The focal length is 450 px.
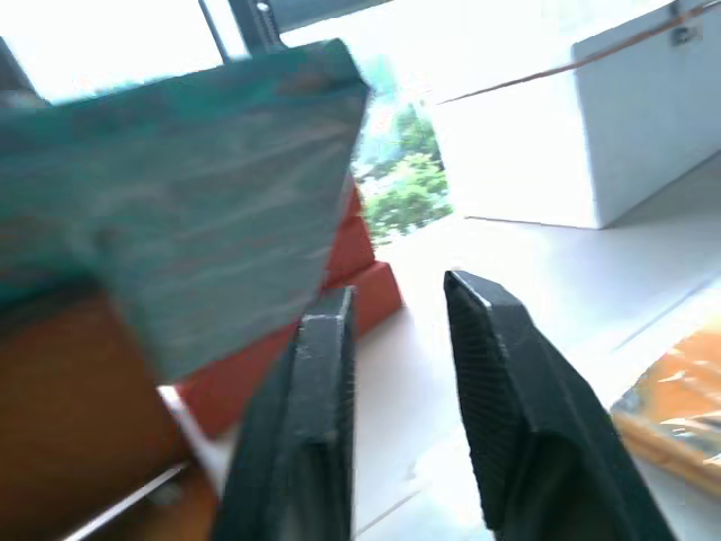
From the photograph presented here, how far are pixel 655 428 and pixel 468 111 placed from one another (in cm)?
47.4

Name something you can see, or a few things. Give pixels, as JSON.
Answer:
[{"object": "teal plastic-wrapped hardcover book", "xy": [193, 237]}]

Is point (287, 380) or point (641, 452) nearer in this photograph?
point (287, 380)

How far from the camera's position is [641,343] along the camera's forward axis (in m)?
0.297

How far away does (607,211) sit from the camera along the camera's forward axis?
486 mm

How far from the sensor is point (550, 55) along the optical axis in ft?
1.472

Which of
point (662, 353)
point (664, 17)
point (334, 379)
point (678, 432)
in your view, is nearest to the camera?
point (334, 379)

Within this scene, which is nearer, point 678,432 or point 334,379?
point 334,379

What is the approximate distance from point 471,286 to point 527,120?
1.620 ft

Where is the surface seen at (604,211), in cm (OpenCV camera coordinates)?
(26.9, -6.7, 48.5)

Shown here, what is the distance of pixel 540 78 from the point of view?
1.536 ft

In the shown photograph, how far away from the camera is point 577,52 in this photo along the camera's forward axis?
1.395 feet

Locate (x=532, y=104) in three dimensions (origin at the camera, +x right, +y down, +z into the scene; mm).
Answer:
(192, -189, 494)

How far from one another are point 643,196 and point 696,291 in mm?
205

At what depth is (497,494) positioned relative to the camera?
0.069 meters

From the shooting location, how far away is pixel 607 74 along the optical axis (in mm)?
432

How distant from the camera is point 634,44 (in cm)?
42.8

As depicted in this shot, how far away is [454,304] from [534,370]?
1.16 inches
